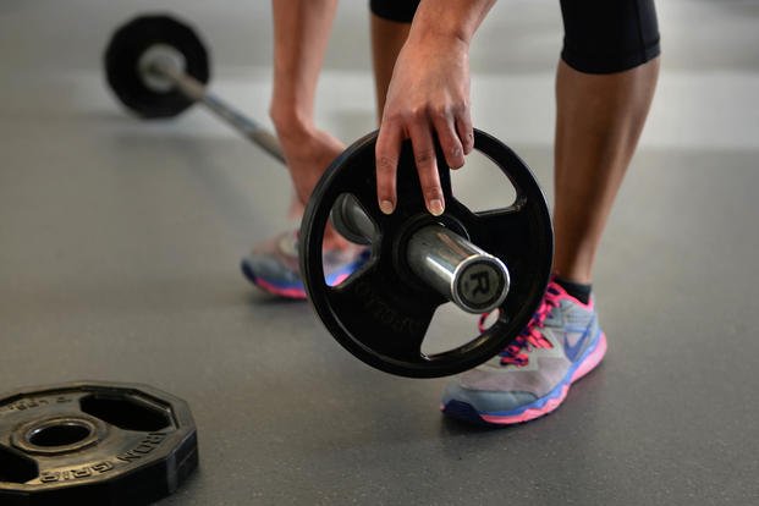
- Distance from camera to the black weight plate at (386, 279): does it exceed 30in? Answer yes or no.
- Yes.
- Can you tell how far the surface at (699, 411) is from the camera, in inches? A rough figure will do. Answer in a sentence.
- The range from the camera to the surface at (699, 411) is 66in.
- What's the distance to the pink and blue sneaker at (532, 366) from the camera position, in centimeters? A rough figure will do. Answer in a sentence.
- The range from the camera to the pink and blue sneaker at (532, 366) is 171cm.
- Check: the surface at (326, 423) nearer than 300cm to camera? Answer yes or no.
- Yes.
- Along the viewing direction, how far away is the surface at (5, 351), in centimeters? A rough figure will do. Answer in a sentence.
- Looking through the camera, the surface at (5, 351) is about 184cm away.
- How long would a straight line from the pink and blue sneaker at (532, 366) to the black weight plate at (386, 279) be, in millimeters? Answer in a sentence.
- distance from the pink and blue sneaker at (532, 366) to the black weight plate at (386, 279) is roughly 258mm
